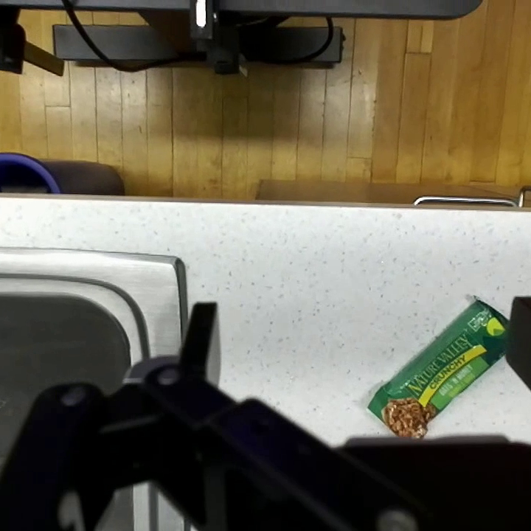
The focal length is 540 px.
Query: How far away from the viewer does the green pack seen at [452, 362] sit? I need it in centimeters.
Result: 42.1 cm
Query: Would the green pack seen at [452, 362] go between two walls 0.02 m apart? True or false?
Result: false
